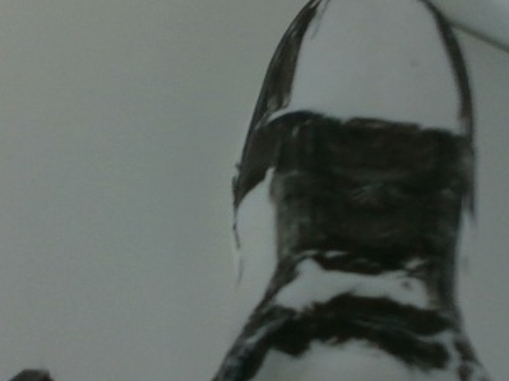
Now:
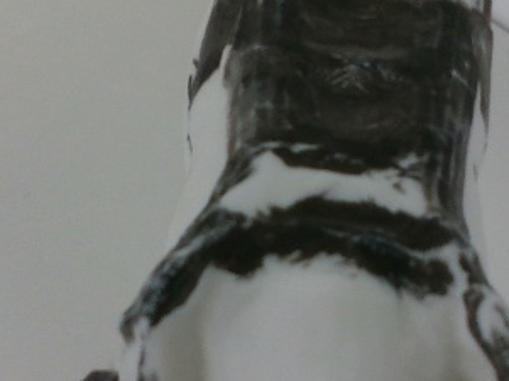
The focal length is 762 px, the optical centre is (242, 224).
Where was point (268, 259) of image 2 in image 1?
moved
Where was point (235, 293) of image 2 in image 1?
moved
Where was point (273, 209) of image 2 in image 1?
moved
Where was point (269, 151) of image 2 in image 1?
moved
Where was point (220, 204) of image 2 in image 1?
moved
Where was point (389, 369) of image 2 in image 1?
moved
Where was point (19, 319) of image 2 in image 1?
out of view
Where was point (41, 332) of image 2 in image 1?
out of view
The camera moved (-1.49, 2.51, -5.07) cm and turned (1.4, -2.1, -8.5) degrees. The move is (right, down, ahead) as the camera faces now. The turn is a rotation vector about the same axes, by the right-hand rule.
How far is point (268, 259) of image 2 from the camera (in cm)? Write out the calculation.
Match in image 1: it moved, so can't triangulate
Depth by eye ~ 8.5 cm
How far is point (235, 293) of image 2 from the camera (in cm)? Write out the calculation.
Match in image 1: it moved, so can't triangulate
Depth by eye ~ 8.4 cm
